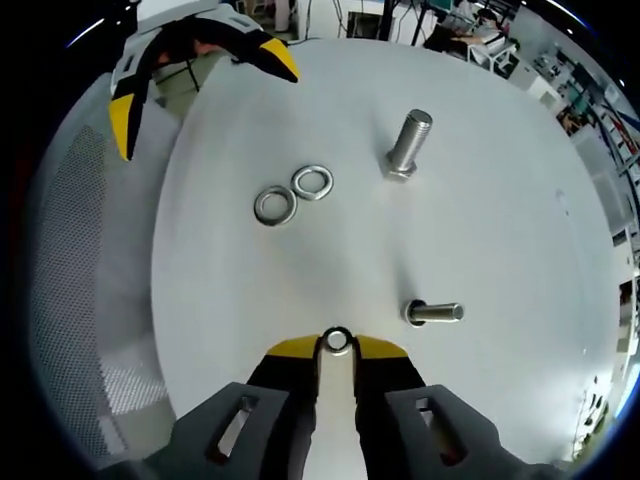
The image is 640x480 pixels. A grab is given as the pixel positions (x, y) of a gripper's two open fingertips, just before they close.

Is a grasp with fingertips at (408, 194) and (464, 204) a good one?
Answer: No

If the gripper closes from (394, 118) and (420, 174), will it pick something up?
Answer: Yes

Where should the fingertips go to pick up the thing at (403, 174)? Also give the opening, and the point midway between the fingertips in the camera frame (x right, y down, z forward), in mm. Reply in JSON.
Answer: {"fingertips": [[380, 134], [435, 156]], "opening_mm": 46, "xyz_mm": [62, -77, 143]}

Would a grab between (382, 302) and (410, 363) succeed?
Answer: No

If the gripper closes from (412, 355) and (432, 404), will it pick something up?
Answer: No

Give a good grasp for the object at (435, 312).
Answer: [[401, 331], [454, 296]]

